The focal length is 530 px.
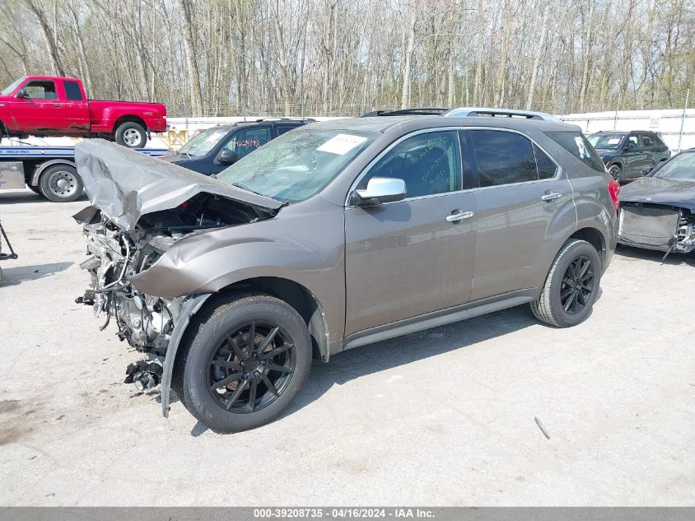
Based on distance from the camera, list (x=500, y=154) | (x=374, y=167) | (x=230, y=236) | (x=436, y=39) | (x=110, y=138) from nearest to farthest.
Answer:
(x=230, y=236)
(x=374, y=167)
(x=500, y=154)
(x=110, y=138)
(x=436, y=39)

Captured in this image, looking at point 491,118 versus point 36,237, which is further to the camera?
point 36,237

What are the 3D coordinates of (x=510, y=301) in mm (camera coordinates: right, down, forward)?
(1429, 360, 4651)

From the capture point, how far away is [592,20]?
38.4 metres

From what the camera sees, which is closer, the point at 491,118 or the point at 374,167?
the point at 374,167

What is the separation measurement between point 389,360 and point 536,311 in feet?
5.30

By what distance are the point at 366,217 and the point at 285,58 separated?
29773 mm

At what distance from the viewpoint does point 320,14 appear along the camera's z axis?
30252mm

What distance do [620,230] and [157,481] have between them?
24.6ft

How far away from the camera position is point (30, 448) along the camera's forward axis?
317cm

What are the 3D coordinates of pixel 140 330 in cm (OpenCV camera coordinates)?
(-133, 45, 341)

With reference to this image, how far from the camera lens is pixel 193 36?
99.2 ft

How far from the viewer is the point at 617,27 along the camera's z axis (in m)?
38.6

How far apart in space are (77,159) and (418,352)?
10.7 feet

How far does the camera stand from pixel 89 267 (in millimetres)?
3958

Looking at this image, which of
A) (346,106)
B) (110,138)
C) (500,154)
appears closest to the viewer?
(500,154)

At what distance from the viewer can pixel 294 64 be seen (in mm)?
31518

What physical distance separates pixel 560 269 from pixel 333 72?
2887 centimetres

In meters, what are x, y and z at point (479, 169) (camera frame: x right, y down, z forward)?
(1.06, -0.73, 4.28)

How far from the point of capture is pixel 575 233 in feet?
16.8

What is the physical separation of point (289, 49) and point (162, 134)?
1404cm

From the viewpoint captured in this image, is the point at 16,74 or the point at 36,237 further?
the point at 16,74

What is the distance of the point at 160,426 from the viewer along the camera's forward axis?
3.41m
